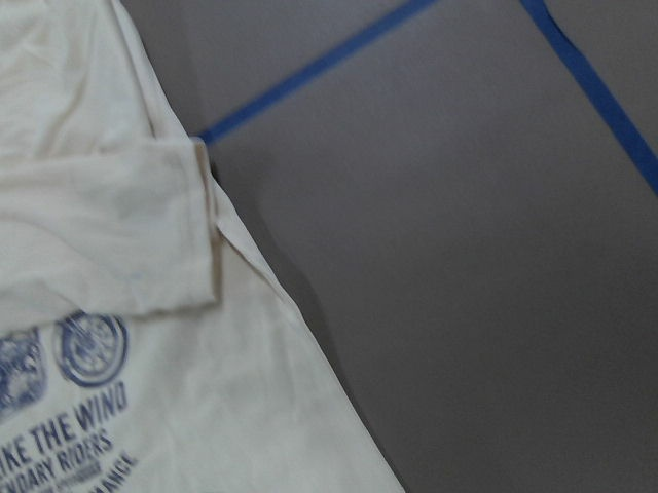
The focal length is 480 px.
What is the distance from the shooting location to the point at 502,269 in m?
0.238

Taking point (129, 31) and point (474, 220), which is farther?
point (129, 31)

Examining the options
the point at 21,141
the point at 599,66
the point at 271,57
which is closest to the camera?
the point at 599,66

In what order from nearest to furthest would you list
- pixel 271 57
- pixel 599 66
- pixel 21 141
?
pixel 599 66
pixel 271 57
pixel 21 141

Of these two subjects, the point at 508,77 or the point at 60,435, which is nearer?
the point at 508,77

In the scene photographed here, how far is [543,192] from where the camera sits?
23.7 centimetres

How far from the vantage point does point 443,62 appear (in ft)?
0.836

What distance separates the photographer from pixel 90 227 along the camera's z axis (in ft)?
0.955

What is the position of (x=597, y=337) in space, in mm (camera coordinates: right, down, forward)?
(126, 44, 224)

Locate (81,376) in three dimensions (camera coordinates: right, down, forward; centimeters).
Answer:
(-15.2, 8.0, 29.0)

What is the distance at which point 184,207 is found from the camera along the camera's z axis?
10.71 inches

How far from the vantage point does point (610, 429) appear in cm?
21.9

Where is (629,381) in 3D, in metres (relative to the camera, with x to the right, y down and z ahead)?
(0.138, 0.063, 0.219)

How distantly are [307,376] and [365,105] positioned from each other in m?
0.152

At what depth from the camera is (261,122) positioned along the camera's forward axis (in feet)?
0.911

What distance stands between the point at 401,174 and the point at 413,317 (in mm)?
76

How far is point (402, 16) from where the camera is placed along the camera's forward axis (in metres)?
0.262

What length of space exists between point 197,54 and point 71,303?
6.82 inches

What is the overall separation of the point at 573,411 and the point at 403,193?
0.133m

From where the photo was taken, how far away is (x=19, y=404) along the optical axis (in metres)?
0.299

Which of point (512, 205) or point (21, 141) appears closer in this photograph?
point (512, 205)

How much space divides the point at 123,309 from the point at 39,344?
0.211 ft

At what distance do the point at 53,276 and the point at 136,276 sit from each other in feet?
0.202
